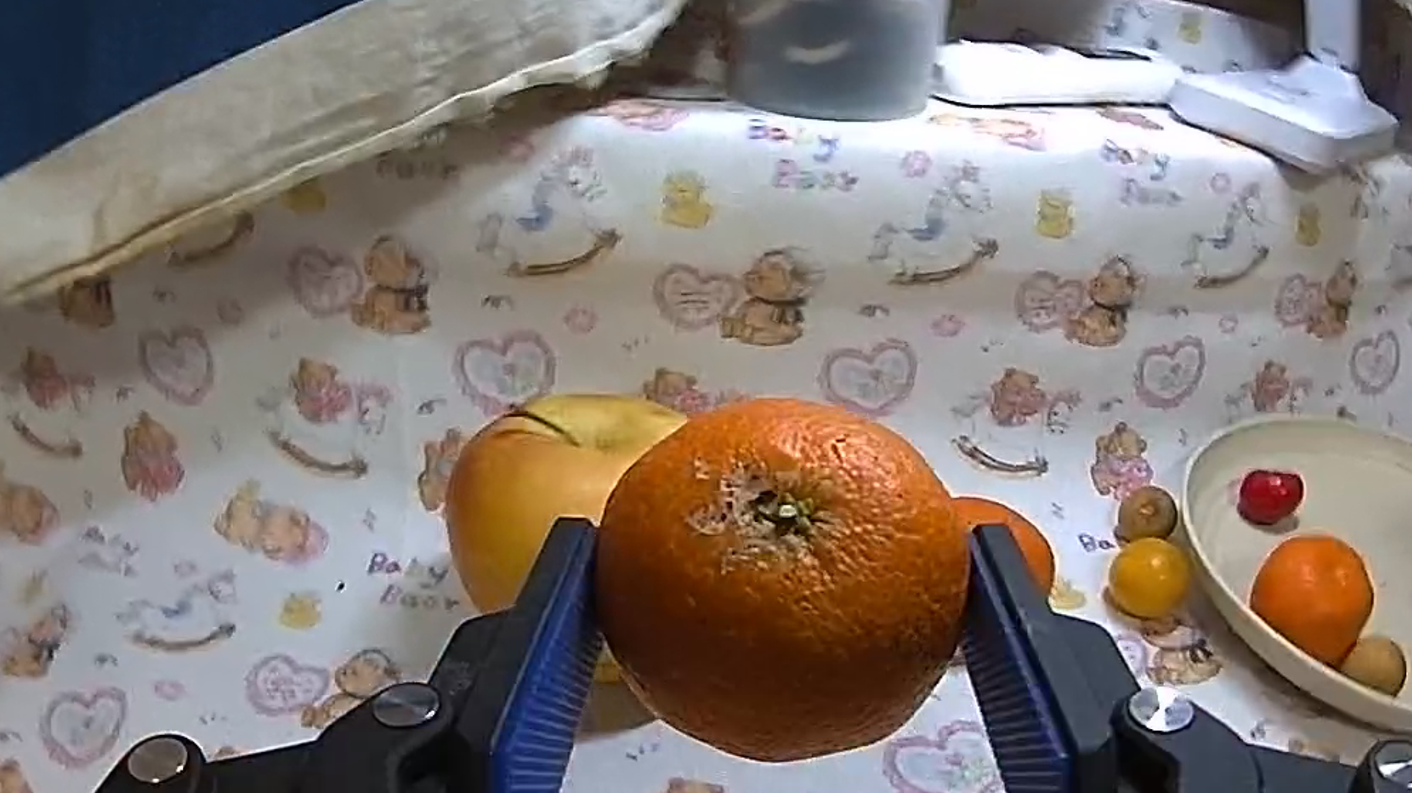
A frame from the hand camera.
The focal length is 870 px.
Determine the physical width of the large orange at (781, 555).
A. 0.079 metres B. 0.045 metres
B
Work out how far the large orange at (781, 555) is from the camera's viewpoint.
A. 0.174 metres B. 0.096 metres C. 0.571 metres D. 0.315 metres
B
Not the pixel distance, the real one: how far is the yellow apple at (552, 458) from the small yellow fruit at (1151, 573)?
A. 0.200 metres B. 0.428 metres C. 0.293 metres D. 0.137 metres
A
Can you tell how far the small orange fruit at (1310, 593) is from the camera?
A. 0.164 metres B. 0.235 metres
B
